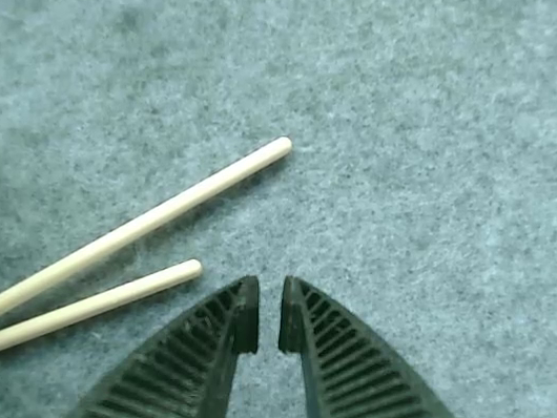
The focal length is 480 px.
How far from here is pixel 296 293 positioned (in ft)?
0.409

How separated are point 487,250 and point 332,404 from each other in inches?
6.40

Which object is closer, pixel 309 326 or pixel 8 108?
pixel 309 326

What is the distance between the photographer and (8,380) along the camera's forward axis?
0.208 meters

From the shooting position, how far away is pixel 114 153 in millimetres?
221

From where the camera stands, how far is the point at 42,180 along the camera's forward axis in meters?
0.219

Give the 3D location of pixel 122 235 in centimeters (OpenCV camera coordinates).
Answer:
(-6.5, 1.1, 19.8)

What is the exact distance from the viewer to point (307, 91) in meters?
0.229

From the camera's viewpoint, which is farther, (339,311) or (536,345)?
(536,345)

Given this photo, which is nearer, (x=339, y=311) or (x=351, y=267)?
(x=339, y=311)

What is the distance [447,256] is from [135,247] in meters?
0.143

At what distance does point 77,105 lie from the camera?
22.4cm

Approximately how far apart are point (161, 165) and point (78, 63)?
64 mm

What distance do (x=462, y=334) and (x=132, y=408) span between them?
6.77 inches

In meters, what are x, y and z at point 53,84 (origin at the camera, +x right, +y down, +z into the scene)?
(-0.107, -0.059, 0.225)

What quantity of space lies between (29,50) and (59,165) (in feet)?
0.191

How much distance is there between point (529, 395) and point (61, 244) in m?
0.220

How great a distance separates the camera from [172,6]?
0.759ft

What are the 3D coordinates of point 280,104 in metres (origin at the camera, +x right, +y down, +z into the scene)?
(0.001, -0.050, 0.228)

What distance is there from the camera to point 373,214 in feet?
0.733

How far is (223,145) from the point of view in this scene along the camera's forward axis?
224mm
